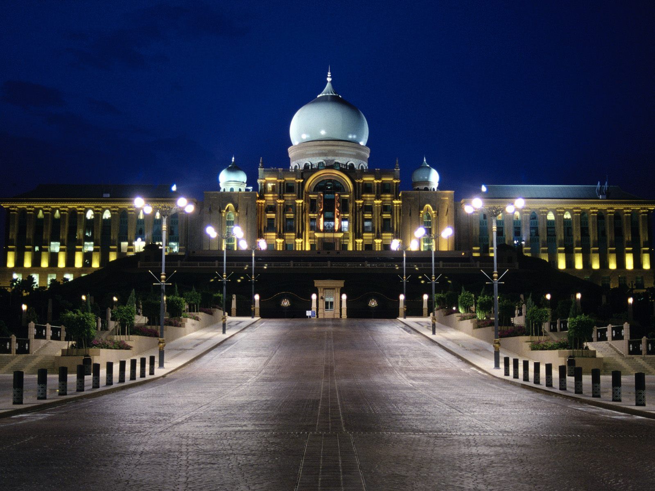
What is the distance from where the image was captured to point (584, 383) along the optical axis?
29125 mm

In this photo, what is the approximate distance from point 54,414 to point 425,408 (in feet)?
30.6

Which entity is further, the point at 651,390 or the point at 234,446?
the point at 651,390

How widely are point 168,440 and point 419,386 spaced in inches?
542

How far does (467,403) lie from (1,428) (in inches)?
476

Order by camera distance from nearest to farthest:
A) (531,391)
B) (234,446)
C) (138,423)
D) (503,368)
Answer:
(234,446) < (138,423) < (531,391) < (503,368)

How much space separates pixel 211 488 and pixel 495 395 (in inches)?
599

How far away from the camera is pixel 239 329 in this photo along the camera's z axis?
56156mm

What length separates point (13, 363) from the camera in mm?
33688

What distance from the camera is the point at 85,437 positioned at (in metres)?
15.1

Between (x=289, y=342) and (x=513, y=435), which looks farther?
(x=289, y=342)

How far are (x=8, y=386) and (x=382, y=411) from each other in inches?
549

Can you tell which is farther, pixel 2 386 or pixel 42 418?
pixel 2 386

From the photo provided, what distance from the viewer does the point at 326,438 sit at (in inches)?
599

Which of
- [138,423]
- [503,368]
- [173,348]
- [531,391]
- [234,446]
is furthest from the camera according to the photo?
[173,348]

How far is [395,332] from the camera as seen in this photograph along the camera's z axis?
54.4m

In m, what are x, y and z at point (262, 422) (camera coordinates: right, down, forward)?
(-1.47, 3.98, 17.56)

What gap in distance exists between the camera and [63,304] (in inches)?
2721

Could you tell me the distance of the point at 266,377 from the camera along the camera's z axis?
1186 inches

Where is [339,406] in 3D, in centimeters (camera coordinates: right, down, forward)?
(32, 431, 2083)

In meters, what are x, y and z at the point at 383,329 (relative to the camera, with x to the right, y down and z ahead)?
(4.08, 6.17, 56.81)

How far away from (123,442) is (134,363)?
608 inches

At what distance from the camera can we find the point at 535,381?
28.0 metres
